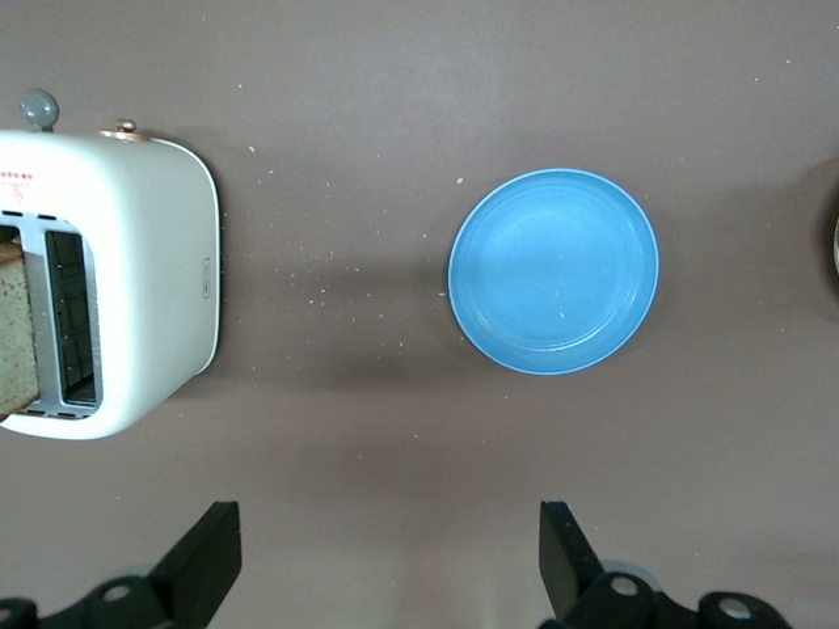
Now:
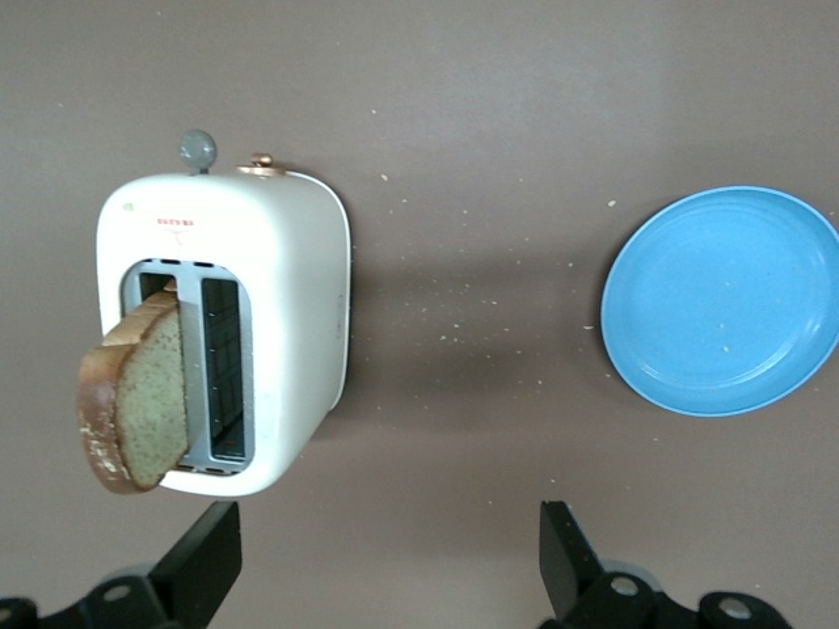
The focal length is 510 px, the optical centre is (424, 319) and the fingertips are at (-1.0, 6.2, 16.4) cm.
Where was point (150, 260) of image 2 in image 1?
out of view
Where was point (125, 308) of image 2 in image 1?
out of view
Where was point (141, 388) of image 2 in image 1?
out of view
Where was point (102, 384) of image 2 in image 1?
out of view
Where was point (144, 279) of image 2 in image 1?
out of view
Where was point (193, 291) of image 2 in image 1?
[37, 243]
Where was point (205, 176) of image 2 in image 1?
[47, 134]
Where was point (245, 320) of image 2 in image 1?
[90, 272]
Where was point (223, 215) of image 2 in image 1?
[62, 171]
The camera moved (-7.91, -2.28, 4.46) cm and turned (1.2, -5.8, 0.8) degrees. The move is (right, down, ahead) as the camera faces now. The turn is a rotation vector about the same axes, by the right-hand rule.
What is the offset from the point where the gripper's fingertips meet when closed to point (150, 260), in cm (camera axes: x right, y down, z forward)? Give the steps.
In image 1: out of view, so can't triangulate
Depth ≈ 32.0 cm
Right of the camera ≈ -17.4 cm
Down from the camera ≈ -3.8 cm
Offset = (right, down, depth) − fingertips = (-17.4, -3.8, 32.0) − (-1.0, 6.2, 16.4) = (-16.4, -10.0, 15.6) cm
Would closing now pinch that exact spot? no
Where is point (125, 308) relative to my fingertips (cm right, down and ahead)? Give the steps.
In image 1: out of view, so can't triangulate
Depth ≈ 32.8 cm
Right of the camera ≈ -19.4 cm
Down from the camera ≈ -0.7 cm
Offset = (right, down, depth) − fingertips = (-19.4, -0.7, 32.8) − (-1.0, 6.2, 16.4) = (-18.4, -6.9, 16.4) cm
Would closing now pinch that exact spot? no
